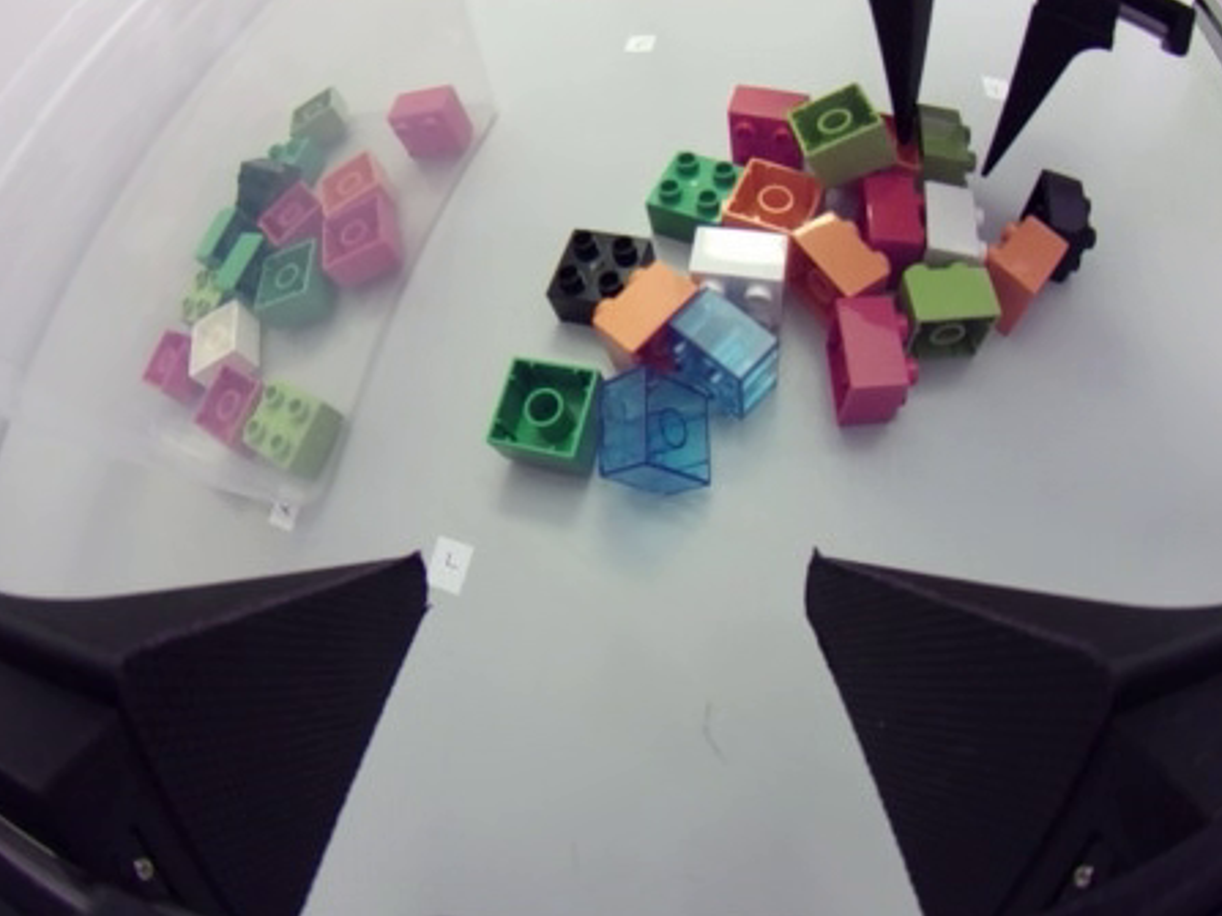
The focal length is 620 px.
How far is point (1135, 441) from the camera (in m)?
0.174
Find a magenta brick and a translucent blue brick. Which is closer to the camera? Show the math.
Magenta brick: at (430, 118), depth: about 24.3 cm
Translucent blue brick: at (654, 452), depth: about 18.2 cm
Comparison: 18.2 < 24.3
Closer to the camera: translucent blue brick
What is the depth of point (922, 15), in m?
0.172
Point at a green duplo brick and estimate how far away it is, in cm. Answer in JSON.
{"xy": [837, 124], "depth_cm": 20.2}
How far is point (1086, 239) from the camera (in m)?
0.178
